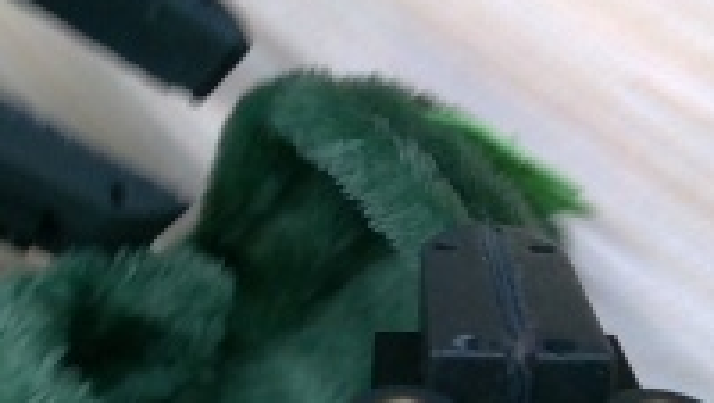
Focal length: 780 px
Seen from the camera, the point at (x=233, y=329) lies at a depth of 5.8 inches.
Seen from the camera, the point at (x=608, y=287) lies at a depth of 6.5 inches.
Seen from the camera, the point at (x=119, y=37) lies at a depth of 6.2 inches.
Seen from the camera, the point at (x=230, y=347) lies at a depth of 5.8 inches.
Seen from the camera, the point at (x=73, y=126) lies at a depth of 8.2 inches.
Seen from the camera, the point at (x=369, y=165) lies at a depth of 4.3 inches.
